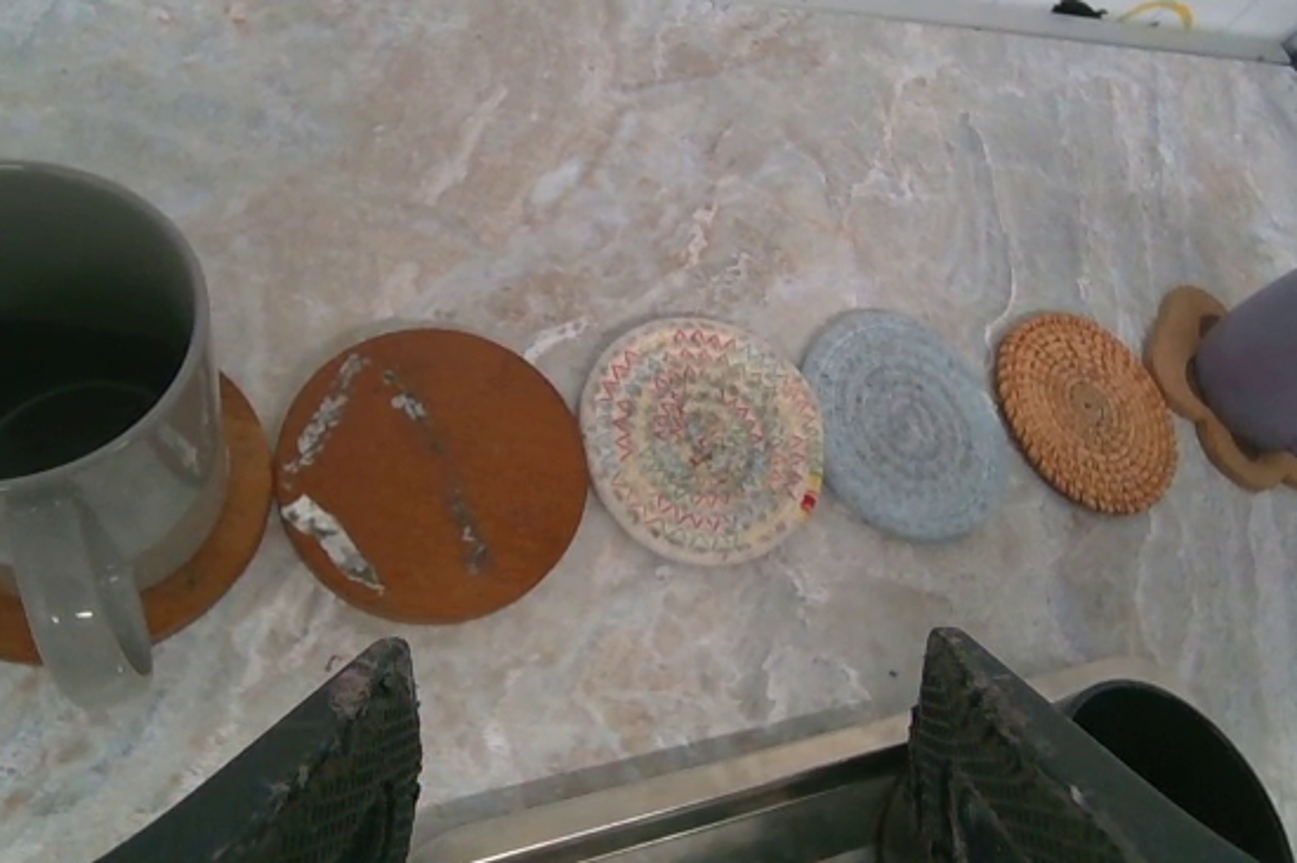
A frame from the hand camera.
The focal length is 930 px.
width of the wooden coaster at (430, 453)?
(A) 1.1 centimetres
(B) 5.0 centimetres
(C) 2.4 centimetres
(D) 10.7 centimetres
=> (D) 10.7 centimetres
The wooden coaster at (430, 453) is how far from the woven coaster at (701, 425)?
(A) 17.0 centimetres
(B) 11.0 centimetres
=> (B) 11.0 centimetres
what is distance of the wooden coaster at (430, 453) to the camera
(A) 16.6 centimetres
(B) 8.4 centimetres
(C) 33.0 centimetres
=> (C) 33.0 centimetres
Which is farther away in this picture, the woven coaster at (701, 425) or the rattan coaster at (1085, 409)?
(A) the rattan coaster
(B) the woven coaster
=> (A) the rattan coaster
